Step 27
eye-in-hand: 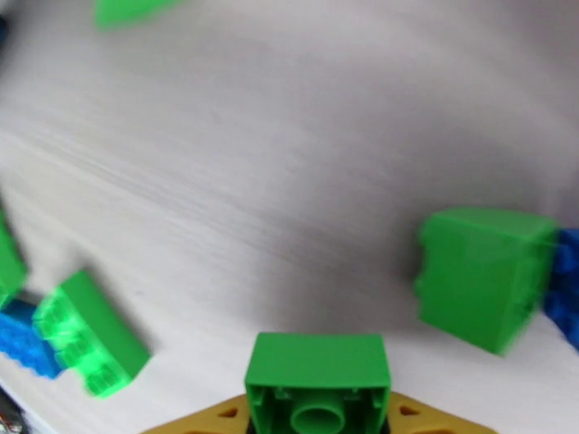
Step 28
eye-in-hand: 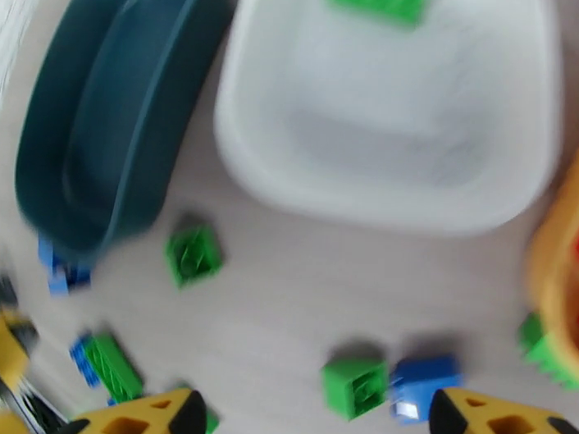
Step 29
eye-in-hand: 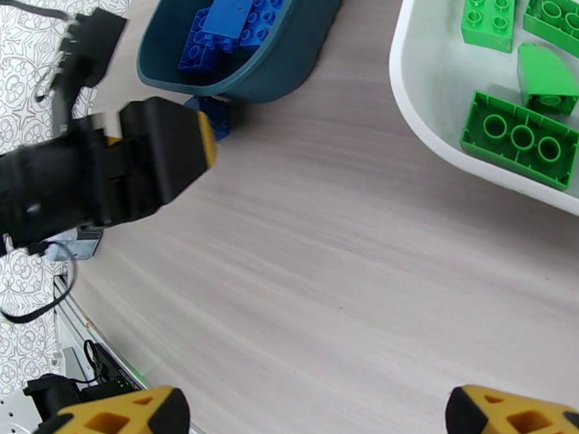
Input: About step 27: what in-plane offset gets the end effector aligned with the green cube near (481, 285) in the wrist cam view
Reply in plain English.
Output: 36 mm to the right and 40 mm up in the tool frame.
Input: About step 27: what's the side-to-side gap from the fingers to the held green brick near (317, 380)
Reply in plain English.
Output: Roughly 3 mm to the left for the held green brick near (317, 380).
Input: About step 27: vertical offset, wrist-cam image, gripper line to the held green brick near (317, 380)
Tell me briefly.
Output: Roughly 27 mm up.
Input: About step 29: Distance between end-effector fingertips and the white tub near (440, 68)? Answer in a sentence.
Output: It measures 188 mm.
